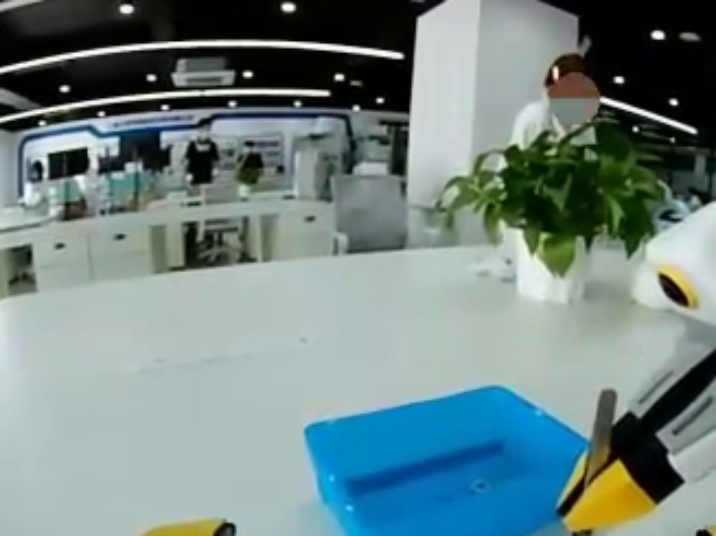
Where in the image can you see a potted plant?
(559,202)

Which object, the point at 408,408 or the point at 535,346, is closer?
the point at 408,408

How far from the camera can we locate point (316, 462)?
0.896 feet

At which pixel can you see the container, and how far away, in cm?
[445,480], 31.6 cm

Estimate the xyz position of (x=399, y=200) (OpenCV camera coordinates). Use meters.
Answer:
(0.264, -0.443, 2.995)

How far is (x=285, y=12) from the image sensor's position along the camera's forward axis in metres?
3.84

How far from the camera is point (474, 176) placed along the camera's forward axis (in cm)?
81.3

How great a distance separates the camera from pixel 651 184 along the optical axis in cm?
67.3

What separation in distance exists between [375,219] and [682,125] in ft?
11.67

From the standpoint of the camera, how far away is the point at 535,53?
9.350 feet

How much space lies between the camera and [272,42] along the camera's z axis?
4436mm

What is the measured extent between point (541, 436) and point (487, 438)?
60 millimetres

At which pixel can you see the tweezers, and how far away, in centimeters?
(590, 471), 20.3 centimeters

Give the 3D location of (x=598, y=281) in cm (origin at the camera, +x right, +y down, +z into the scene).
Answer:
(52.8, 2.4, 91.9)

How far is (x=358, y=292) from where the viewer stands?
0.87 m

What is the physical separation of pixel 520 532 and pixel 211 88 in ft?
17.68

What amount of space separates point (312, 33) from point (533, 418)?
4.81 metres

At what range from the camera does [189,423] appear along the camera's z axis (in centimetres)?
41.5

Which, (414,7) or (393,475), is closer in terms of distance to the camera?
(393,475)

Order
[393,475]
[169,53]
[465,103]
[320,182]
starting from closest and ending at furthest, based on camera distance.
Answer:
[393,475]
[465,103]
[320,182]
[169,53]
